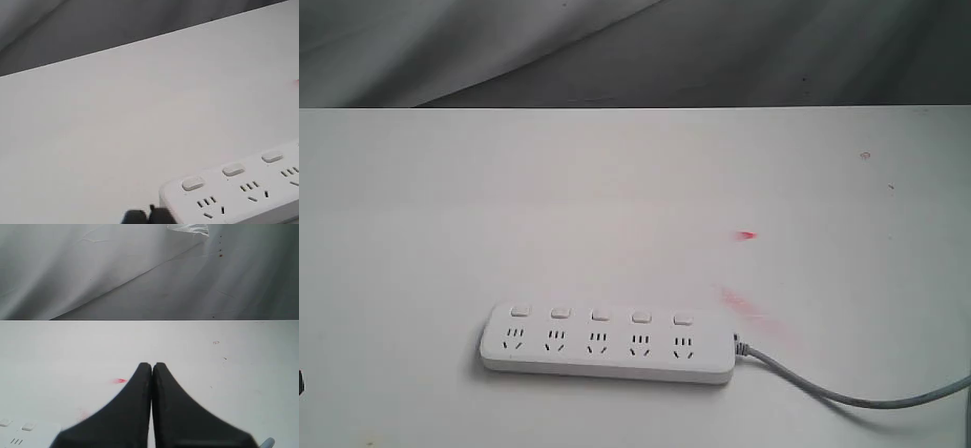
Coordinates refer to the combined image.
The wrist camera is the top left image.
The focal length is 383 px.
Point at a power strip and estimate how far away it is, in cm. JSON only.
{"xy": [278, 178], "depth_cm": 33.3}
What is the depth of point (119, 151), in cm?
43.6
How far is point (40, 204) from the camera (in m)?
0.380
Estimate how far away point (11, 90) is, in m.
0.591
